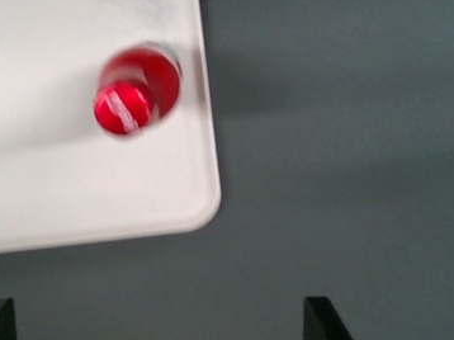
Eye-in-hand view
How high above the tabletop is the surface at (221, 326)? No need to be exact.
It's 0 mm up.
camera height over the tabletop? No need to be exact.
It's 411 mm up.
